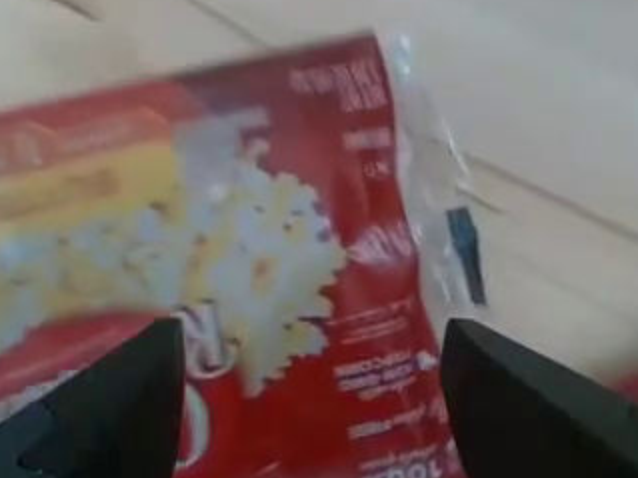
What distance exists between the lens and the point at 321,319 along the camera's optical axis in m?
0.14

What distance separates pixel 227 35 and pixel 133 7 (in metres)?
0.03

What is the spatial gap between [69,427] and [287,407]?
75 millimetres

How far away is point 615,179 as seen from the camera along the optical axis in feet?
0.55

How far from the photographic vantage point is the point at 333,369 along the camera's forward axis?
0.14m

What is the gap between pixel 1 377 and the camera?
13.3 cm

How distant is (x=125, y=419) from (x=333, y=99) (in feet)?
0.31

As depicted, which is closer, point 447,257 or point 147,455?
point 147,455

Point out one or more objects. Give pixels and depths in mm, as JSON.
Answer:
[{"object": "bag", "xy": [71, 303], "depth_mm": 136}]

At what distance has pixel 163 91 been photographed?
0.474ft

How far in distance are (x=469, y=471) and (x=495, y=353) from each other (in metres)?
0.02

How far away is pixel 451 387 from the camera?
0.10 m

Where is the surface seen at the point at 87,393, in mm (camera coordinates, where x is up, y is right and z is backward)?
(-18, -28, -75)

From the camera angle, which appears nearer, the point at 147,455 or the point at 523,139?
the point at 147,455

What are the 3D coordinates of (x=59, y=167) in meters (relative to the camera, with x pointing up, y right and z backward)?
(0.016, -0.058, -0.139)

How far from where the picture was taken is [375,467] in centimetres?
13.8

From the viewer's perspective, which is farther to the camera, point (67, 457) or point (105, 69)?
point (105, 69)

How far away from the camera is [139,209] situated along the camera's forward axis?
0.457 ft
